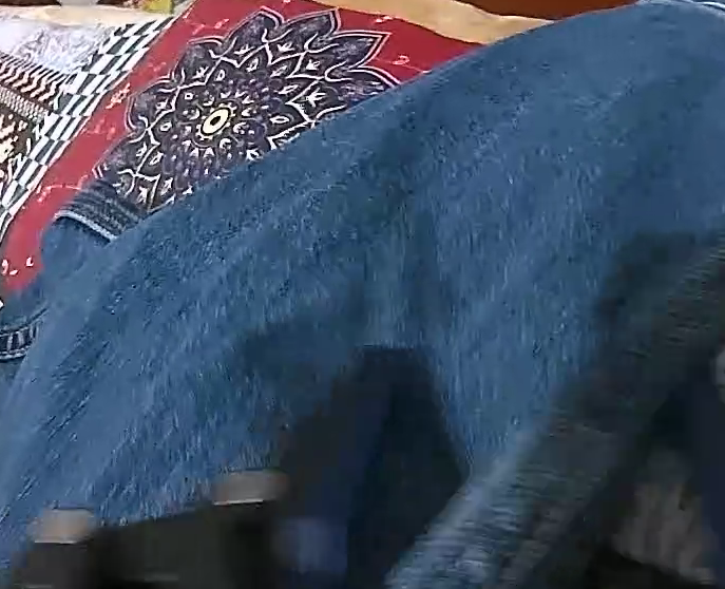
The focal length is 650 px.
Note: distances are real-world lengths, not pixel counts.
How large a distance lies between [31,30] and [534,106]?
45.7 centimetres

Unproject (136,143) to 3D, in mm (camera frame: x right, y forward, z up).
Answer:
(-86, 228, 52)

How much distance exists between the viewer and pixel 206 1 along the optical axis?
0.887ft

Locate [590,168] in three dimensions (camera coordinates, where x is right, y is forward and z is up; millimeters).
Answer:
(51, 138, 28)

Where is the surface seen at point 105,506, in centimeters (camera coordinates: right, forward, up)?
(-5.7, 12.6, -4.5)

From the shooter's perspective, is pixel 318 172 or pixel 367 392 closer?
pixel 367 392

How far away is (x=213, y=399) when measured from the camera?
0.426 ft

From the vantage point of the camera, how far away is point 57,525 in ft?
0.258

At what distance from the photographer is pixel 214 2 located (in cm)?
26.5

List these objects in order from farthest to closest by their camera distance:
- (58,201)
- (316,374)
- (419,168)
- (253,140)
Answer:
1. (58,201)
2. (253,140)
3. (419,168)
4. (316,374)

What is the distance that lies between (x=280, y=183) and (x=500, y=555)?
0.102 meters

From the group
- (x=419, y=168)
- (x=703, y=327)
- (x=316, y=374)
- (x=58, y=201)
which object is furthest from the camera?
(x=58, y=201)

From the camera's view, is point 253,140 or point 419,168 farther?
point 253,140

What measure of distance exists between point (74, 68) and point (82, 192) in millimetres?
193

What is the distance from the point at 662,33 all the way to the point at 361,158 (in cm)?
9.4

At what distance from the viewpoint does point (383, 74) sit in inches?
7.58

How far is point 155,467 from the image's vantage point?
0.126 meters

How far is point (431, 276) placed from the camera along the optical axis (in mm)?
137

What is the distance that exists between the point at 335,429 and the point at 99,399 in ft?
0.237

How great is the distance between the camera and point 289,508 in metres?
0.081

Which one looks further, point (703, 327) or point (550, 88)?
point (550, 88)

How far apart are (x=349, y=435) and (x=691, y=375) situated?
2.26 inches

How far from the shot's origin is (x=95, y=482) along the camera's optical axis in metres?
0.130
